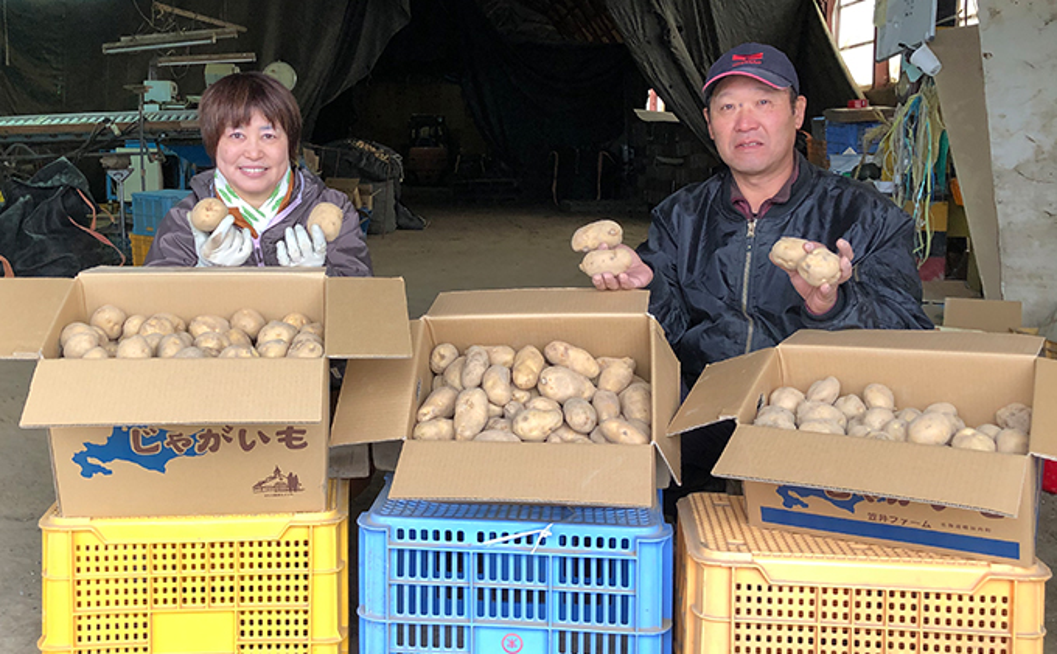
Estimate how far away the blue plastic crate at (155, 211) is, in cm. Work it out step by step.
Opposite edges: (133, 193), (190, 193)
Physical span ≈ 30.9 cm
Span in pixels = 190 − 133 = 57 px
Focal length ≈ 920 px
Distance = focal length × physical span / span in pixels = 920 × 30.9 / 57 = 498.7 cm
